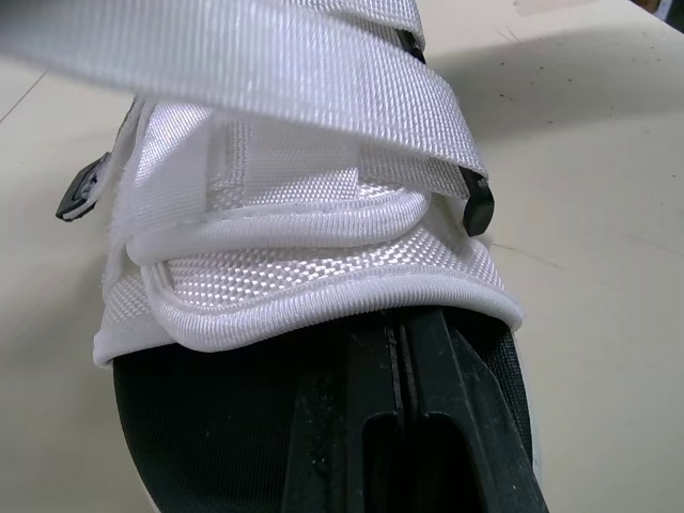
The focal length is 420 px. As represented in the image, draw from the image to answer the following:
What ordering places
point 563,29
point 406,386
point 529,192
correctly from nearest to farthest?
point 406,386
point 529,192
point 563,29

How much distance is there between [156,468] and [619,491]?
3.67 inches

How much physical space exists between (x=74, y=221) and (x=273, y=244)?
14.5 cm

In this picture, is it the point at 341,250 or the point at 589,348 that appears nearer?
the point at 341,250

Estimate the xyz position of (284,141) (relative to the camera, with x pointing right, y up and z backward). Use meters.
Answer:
(-0.011, 0.021, -0.077)

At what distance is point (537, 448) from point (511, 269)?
0.05 metres

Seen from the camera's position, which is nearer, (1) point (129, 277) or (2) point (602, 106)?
(1) point (129, 277)

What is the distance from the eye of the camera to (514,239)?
131 mm

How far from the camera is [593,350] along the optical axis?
0.343ft

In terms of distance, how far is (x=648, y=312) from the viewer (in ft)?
0.36

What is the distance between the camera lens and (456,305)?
73 mm

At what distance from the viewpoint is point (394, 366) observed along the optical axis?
6.4cm

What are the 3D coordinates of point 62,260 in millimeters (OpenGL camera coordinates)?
(-110, -1, -162)

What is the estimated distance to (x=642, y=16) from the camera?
21.9 cm

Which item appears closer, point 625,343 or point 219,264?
point 219,264

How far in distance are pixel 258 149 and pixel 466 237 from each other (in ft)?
0.14

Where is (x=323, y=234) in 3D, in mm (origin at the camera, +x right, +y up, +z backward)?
(-3, 4, -70)

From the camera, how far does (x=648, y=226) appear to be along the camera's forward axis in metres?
0.13

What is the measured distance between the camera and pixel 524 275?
0.12 m

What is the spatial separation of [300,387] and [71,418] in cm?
9.0

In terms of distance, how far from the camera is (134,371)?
3.47 inches

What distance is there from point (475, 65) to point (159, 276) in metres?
0.19

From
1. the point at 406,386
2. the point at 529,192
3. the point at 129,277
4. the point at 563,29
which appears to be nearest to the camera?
the point at 406,386
